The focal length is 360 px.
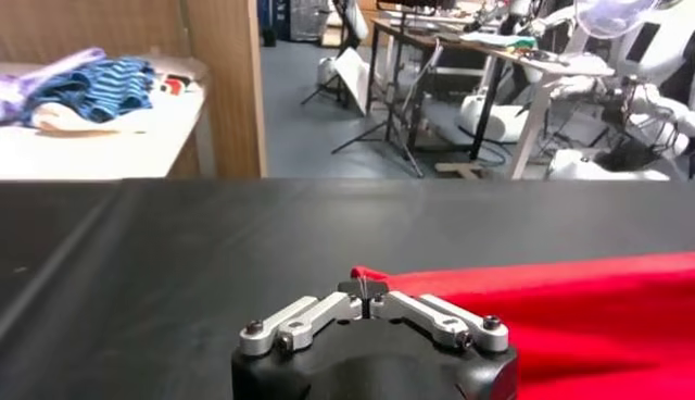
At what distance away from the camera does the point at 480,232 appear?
17.65 inches

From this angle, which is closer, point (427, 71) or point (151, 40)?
point (151, 40)

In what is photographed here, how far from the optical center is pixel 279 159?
7.482 ft

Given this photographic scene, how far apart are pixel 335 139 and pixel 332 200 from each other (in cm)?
215.0

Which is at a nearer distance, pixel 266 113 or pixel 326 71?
pixel 266 113

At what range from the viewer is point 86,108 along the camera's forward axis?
61.3 centimetres

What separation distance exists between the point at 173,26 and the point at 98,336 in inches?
41.78

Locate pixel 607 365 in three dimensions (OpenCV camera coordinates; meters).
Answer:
(0.201, 0.123, 0.273)

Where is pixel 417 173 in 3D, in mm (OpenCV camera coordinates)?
(431, -198, 2204)

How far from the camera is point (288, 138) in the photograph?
2.538m

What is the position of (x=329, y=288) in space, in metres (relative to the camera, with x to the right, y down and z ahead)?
(-0.017, 0.080, 0.348)

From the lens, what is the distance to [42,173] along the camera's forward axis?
19.09 inches

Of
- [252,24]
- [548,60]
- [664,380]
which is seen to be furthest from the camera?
[548,60]

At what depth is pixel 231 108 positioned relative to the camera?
3.093ft

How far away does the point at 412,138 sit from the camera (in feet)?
7.457

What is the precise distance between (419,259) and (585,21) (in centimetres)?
151.4

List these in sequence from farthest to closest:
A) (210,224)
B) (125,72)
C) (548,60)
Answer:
(548,60)
(125,72)
(210,224)

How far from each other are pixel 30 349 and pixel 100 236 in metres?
0.138

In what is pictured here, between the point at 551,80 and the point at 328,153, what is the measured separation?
134.0 centimetres

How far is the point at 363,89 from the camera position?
3092mm

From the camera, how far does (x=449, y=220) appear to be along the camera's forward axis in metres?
0.465

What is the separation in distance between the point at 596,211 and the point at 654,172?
1771mm

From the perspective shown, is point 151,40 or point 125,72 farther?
point 151,40
